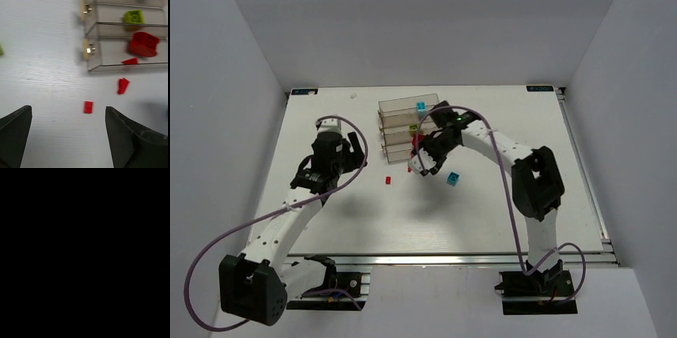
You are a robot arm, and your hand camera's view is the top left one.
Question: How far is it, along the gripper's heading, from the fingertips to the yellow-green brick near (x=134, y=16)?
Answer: approximately 27.3 cm

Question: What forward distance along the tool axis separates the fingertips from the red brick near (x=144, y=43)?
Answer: approximately 20.3 cm

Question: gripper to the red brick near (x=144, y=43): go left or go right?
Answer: right

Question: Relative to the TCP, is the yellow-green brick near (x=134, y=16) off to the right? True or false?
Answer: true

